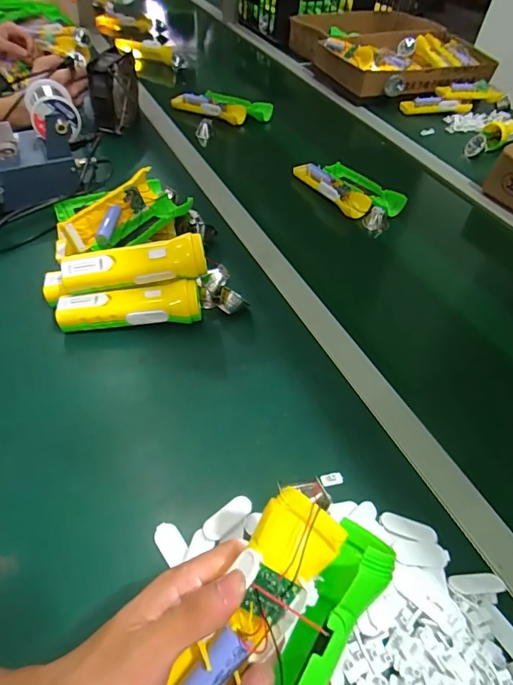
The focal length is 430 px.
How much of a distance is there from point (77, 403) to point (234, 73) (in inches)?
65.33

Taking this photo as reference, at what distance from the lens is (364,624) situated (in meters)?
0.34

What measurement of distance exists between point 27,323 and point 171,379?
0.655ft

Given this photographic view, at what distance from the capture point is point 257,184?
1.21 m

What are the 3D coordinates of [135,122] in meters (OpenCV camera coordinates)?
(-0.247, -0.446, 0.881)

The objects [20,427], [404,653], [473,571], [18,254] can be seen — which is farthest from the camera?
[18,254]

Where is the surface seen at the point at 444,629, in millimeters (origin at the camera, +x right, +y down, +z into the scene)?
(144, 219, 331)

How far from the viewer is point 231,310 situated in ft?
1.77

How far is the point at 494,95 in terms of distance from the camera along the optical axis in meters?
1.08

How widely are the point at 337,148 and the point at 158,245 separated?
31.52 inches

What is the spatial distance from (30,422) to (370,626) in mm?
368

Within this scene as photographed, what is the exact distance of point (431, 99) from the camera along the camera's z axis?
1024mm

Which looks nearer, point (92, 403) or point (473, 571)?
point (473, 571)

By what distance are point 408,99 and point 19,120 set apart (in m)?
0.84

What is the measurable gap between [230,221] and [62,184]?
26.1 centimetres

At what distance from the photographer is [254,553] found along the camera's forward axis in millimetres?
230

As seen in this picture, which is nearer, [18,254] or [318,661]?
[318,661]

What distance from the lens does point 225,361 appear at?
0.50 m

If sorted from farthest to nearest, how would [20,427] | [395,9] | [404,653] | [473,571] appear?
[395,9]
[20,427]
[473,571]
[404,653]

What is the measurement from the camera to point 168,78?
117.0 centimetres

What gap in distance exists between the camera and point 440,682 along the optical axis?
31.0cm

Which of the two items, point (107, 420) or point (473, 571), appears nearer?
point (473, 571)

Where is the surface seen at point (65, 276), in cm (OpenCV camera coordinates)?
(-21.7, -7.4, 49.2)
